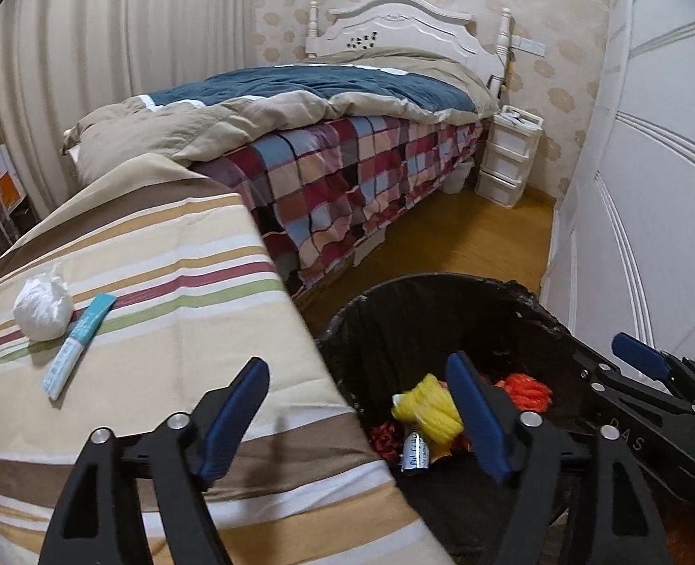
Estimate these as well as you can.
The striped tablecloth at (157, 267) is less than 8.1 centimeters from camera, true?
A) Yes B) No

B) No

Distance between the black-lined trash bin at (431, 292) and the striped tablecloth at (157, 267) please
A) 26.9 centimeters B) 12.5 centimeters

A) 26.9 centimeters

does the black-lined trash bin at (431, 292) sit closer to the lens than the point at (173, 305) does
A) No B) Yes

A) No

